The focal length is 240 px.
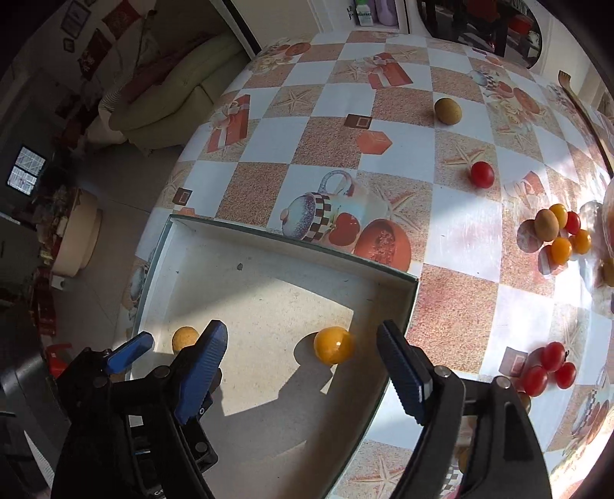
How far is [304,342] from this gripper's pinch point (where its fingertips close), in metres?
0.04

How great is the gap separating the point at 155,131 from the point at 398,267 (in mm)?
1387

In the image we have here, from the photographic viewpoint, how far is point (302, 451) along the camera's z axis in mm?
137

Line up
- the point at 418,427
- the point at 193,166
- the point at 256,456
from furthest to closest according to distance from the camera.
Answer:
the point at 193,166 → the point at 256,456 → the point at 418,427

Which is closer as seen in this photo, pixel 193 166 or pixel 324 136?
pixel 324 136

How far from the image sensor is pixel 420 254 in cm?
15.1

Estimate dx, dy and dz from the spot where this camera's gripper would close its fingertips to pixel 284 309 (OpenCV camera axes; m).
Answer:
(-0.013, -0.002, 0.042)

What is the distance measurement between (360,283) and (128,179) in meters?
2.01

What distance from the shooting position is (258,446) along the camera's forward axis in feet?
0.48

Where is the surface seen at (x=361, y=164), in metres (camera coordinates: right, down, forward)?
(0.052, -0.083, 0.184)

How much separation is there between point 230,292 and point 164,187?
182 millimetres

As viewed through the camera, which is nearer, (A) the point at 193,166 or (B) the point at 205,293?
(B) the point at 205,293

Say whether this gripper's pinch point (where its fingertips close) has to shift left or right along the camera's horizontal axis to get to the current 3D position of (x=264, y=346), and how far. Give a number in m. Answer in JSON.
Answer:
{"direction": "left", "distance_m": 0.029}

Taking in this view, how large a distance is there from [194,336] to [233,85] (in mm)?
350

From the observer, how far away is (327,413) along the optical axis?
5.55 inches

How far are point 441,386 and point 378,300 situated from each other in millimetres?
92

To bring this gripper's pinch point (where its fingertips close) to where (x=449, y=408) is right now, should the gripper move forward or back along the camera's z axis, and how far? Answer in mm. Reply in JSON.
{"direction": "back", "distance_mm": 78}

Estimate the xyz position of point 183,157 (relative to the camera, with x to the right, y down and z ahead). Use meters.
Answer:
(-0.155, -0.137, 0.262)

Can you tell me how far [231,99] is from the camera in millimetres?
265

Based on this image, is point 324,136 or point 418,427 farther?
point 324,136

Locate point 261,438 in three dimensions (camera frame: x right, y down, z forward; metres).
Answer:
(-0.031, 0.141, 0.148)

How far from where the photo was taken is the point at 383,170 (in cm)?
17.6

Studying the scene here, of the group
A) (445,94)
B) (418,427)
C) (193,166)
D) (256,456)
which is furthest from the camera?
(193,166)

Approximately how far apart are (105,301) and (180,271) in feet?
5.26

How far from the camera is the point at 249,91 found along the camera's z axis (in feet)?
0.86

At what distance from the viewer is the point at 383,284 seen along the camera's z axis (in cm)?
15.1

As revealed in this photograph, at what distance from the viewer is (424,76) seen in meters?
0.19
